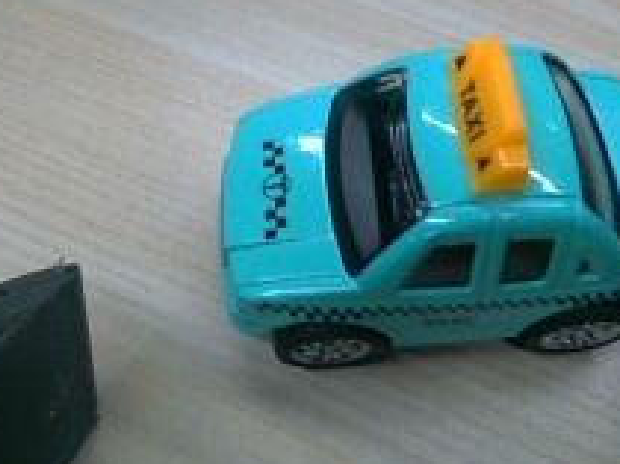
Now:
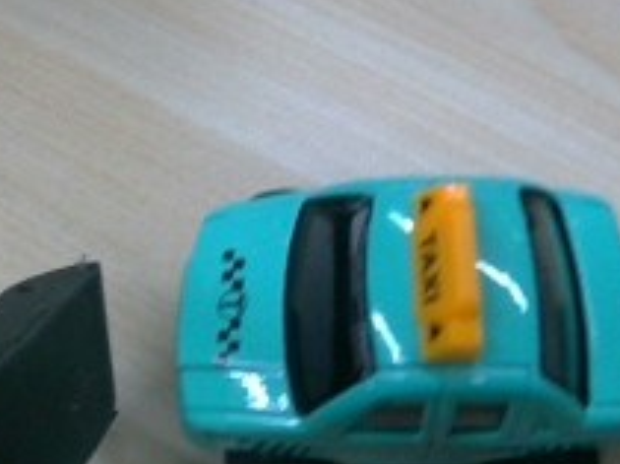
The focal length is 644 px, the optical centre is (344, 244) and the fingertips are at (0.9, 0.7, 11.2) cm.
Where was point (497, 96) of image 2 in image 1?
[497, 24]
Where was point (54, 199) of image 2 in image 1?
[79, 139]
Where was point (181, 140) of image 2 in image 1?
[200, 79]
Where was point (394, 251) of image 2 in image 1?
[433, 108]
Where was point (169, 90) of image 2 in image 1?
[185, 36]
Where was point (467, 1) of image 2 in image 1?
out of view
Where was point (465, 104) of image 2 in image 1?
[467, 34]
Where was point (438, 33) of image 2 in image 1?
out of view
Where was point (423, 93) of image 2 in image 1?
[426, 25]
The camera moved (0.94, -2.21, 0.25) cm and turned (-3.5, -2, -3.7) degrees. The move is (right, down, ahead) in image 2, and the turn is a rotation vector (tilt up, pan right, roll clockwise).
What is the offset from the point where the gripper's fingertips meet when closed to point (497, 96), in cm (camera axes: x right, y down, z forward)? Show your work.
Match in image 1: (497, 24)
Lens distortion: small
Corrected for the turn = (497, 24) rotated by (3.5, 2, 3.7) degrees = (540, -12)
Shift in y = -12 − 96 = -108 px
Pixels from centre = -12 − 244 = -256 px
Depth = (focal length × move down − pixels from centre × move ahead) ÷ shift = (644 × (-2.21) − (-256) × 0.25) ÷ (-108) = (-1423.24 − (-64)) ÷ (-108) = -1359.24 ÷ (-108) = 12.6 cm
Right of the camera = (x − centre x) × depth ÷ focal length = (497 − 344) × 12.6 ÷ 644 = 3.0 cm
Down from the camera = (y − centre y) × depth ÷ focal length = (96 − 244) × 12.6 ÷ 644 = -2.9 cm
Offset = (right, down, depth) − fingertips = (3.0, -2.9, 12.6) − (0.9, 0.7, 11.2) = (2.1, -3.6, 1.4) cm
Between the fingers? no
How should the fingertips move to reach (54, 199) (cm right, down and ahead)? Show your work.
Match in image 1: (79, 139)
Lens distortion: small
Corrected for the turn = (79, 139) rotated by (3.5, 2, 3.7) degrees = (110, 84)
Shift in y = 84 − 199 = -115 px
Pixels from centre = 84 − 244 = -160 px
Depth = (focal length × move down − pixels from centre × move ahead) ÷ shift = (644 × (-2.21) − (-160) × 0.25) ÷ (-115) = (-1423.24 − (-40)) ÷ (-115) = -1383.24 ÷ (-115) = 12.0 cm
Right of the camera = (x − centre x) × depth ÷ focal length = (54 − 344) × 12.0 ÷ 644 = -5.4 cm
Down from the camera = (y − centre y) × depth ÷ focal length = (199 − 244) × 12.0 ÷ 644 = -0.8 cm
Offset = (right, down, depth) − fingertips = (-5.4, -0.8, 12.0) − (0.9, 0.7, 11.2) = (-6.3, -1.5, 0.8) cm
Between the fingers? no
